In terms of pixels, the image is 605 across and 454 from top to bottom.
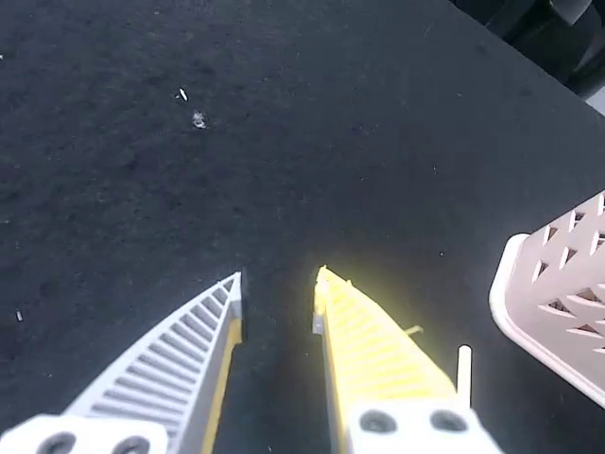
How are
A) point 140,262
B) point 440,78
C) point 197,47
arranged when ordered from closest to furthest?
point 140,262 < point 197,47 < point 440,78

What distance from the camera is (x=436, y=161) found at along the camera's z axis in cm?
26.3

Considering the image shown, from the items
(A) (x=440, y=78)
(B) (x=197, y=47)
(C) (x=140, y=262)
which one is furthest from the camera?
(A) (x=440, y=78)

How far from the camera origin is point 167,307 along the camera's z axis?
0.570 feet

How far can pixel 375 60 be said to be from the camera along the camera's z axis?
0.291 metres

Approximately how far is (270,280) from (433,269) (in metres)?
0.088

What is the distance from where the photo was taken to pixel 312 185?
22.5 cm

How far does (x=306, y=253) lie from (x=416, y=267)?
2.34 inches

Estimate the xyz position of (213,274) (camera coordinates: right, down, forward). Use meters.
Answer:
(-0.034, 0.023, 0.186)

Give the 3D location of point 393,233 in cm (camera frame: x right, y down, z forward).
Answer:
(5.4, 0.6, 22.6)

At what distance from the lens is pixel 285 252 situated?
0.662 ft

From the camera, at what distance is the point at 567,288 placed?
189 millimetres

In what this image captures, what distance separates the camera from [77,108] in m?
0.204

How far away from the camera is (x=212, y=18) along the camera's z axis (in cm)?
26.0

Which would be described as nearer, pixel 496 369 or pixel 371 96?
pixel 496 369

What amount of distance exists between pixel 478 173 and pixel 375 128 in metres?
0.071

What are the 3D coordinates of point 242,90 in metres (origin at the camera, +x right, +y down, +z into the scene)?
(-0.028, -0.073, 0.241)

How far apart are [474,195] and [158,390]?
225 mm

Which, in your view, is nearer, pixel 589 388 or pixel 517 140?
pixel 589 388

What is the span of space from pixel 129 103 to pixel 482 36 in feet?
0.935

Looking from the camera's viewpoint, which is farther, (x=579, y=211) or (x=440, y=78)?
(x=440, y=78)

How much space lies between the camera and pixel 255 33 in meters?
0.266

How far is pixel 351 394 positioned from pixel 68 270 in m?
0.130
